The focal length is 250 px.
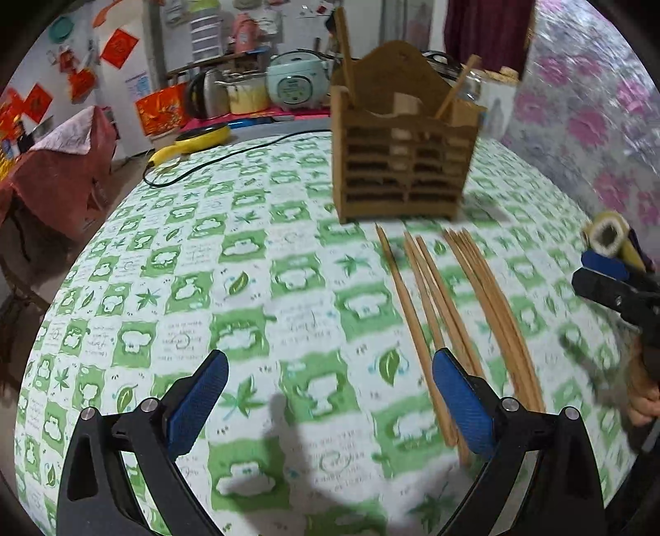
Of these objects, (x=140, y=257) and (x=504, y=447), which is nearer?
(x=504, y=447)

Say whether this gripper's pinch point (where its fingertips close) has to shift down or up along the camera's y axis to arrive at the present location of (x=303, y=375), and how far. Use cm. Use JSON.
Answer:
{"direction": "down", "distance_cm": 2.3}

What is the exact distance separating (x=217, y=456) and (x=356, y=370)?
102 mm

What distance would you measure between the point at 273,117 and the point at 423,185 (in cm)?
74.4

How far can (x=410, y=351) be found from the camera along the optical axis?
6.34 inches

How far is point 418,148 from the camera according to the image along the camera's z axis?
21.1cm

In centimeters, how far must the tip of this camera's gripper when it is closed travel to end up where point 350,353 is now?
3.4

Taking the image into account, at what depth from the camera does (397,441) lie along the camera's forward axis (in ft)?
0.393

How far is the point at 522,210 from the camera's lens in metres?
0.304

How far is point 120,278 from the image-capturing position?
7.86 inches

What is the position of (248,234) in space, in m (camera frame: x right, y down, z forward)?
(-0.084, -0.047, 0.244)

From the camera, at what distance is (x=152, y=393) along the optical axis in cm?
12.8

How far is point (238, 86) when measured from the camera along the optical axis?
0.659 meters

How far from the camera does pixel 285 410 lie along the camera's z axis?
13.2 cm

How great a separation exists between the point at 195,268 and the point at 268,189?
0.501 ft

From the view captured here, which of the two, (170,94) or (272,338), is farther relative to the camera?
(170,94)

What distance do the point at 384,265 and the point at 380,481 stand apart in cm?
16.8

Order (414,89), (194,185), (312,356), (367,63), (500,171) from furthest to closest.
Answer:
(500,171), (194,185), (414,89), (367,63), (312,356)

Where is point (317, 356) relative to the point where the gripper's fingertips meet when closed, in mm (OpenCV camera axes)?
(-9, 13, 28)

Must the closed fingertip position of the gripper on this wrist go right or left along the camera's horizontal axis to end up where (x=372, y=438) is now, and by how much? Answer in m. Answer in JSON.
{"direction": "right", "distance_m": 0.023}

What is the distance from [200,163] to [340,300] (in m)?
0.424

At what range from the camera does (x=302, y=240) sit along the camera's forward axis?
0.781ft

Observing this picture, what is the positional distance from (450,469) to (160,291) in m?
0.257

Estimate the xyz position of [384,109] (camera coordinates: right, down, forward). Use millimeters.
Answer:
(57, -185, 226)

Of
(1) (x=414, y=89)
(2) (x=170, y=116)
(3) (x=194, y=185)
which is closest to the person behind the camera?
(1) (x=414, y=89)

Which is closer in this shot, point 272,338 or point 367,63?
point 272,338

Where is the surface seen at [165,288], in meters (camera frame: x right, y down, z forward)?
(-0.149, 0.007, 0.193)
